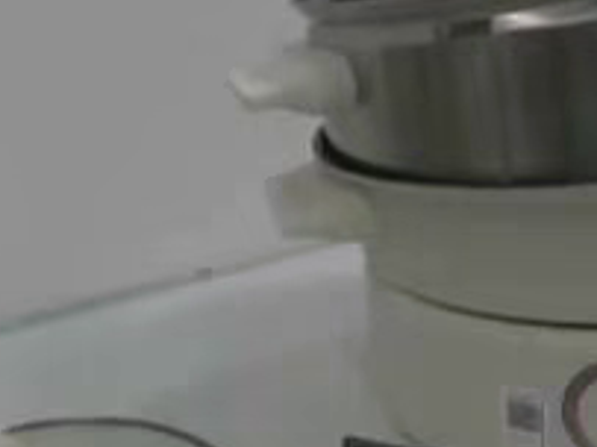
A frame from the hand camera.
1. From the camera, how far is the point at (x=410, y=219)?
0.406 m
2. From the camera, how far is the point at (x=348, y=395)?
0.548 m
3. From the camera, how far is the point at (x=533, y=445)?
0.399 m
